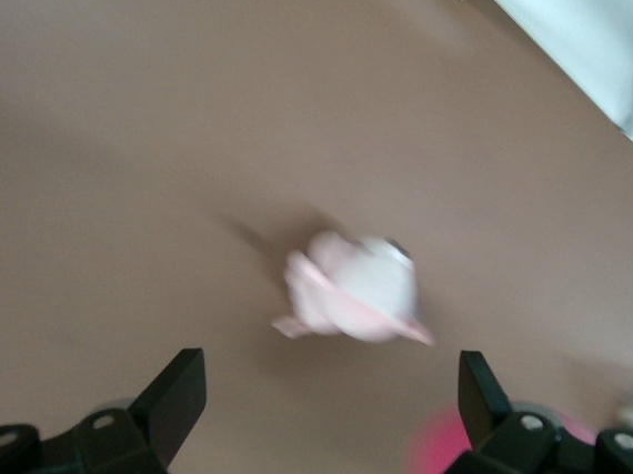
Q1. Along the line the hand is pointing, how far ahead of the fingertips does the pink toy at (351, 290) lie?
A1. 273 millimetres

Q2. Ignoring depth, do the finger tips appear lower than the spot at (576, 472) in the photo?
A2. no

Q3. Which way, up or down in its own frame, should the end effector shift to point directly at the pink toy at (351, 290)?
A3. down

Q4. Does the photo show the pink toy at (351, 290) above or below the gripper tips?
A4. above

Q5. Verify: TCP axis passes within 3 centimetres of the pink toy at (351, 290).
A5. no

